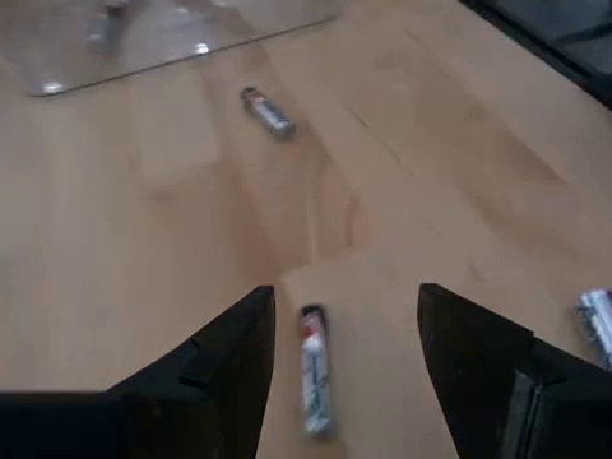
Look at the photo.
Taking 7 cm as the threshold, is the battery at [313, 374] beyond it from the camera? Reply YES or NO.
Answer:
YES
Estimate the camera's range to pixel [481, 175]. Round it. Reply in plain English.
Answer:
Around 20 cm.
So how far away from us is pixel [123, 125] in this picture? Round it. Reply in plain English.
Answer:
Close to 24 cm.
